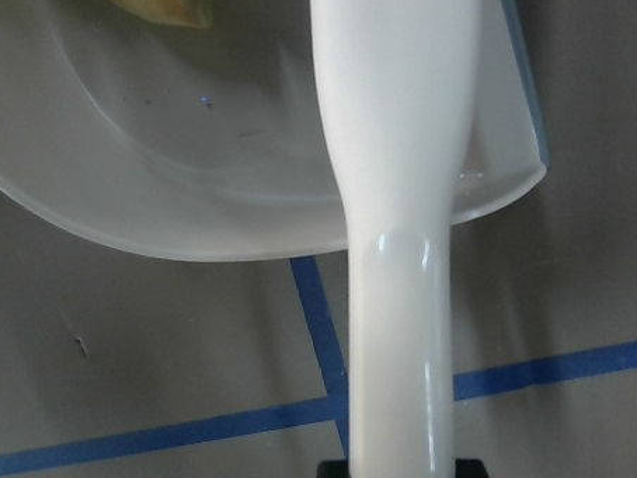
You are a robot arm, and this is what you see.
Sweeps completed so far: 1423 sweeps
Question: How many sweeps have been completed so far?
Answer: So far, 1423 sweeps have been completed.

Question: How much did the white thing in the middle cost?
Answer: Can't tell from the photo.

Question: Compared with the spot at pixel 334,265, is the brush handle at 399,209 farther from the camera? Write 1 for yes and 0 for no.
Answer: 0

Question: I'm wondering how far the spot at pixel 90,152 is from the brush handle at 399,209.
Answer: They're about 0.140 meters apart.

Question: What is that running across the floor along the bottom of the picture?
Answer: It's a strip of blue tape or a painted blue line on the grey surface.

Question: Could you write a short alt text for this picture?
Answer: A smooth white handle seen up close above a pale, curved-edged object on a grey surface marked with crossing blue lines.

